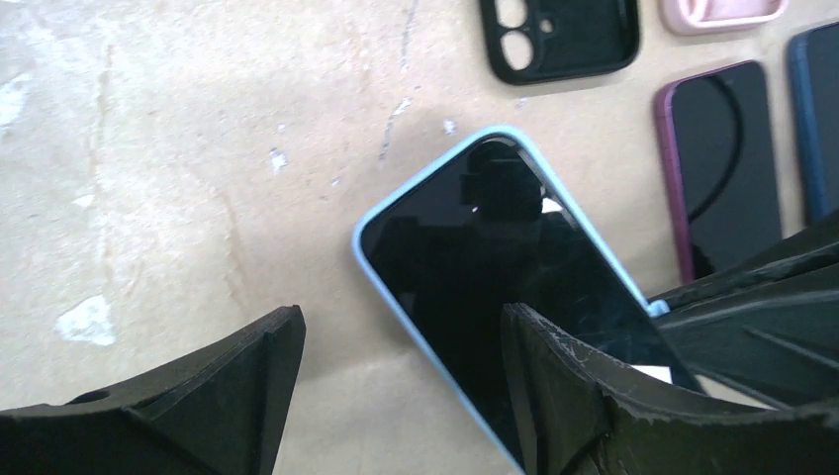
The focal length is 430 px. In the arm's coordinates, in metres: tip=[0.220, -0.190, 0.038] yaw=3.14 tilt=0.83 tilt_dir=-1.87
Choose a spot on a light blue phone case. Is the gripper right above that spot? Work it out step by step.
Light blue phone case: at (537, 162)
Going straight down, the gripper lands at: (403, 313)
Offset right in the picture ≈ 0.041 m
Offset up in the picture ≈ 0.051 m
Picture right, in the arm's axes = (cos(yaw), sin(yaw)) = (cos(3.14), sin(3.14)) = (-1.000, 0.002)
Picture up, in the arm's axes = (-sin(yaw), cos(yaw)) = (-0.002, -1.000)
Move = offset right · picture right + offset up · picture up = 0.041 · (-1.000, 0.002) + 0.051 · (-0.002, -1.000) = (-0.041, -0.051) m
Target = tip + move = (0.220, -0.190) + (-0.041, -0.051) = (0.179, -0.241) m
Distance to move = √((-0.041)² + (-0.051)²) = 0.065 m
Lined up (within 0.02 m)? 0.065 ≥ 0.02, so no
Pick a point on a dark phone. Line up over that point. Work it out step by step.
Dark phone: at (813, 45)
Going straight down, the gripper lands at: (403, 313)
Offset right in the picture ≈ 0.243 m
Offset up in the picture ≈ 0.131 m
Picture right, in the arm's axes = (cos(yaw), sin(yaw)) = (cos(3.14), sin(3.14)) = (-1.000, 0.002)
Picture up, in the arm's axes = (-sin(yaw), cos(yaw)) = (-0.002, -1.000)
Move = offset right · picture right + offset up · picture up = 0.243 · (-1.000, 0.002) + 0.131 · (-0.002, -1.000) = (-0.243, -0.131) m
Target = tip + move = (0.220, -0.190) + (-0.243, -0.131) = (-0.023, -0.321) m
Distance to move = √((-0.243)² + (-0.131)²) = 0.276 m
Lined up already (within 0.02 m)? 0.276 ≥ 0.02, so no
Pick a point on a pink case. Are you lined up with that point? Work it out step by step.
Pink case: at (686, 19)
Going straight down, the gripper lands at: (403, 313)
Offset right in the picture ≈ 0.147 m
Offset up in the picture ≈ 0.130 m
Picture right, in the arm's axes = (cos(yaw), sin(yaw)) = (cos(3.14), sin(3.14)) = (-1.000, 0.002)
Picture up, in the arm's axes = (-sin(yaw), cos(yaw)) = (-0.002, -1.000)
Move = offset right · picture right + offset up · picture up = 0.147 · (-1.000, 0.002) + 0.130 · (-0.002, -1.000) = (-0.147, -0.130) m
Target = tip + move = (0.220, -0.190) + (-0.147, -0.130) = (0.073, -0.320) m
Distance to move = √((-0.147)² + (-0.130)²) = 0.196 m
Lined up (within 0.02 m)? 0.196 ≥ 0.02, so no
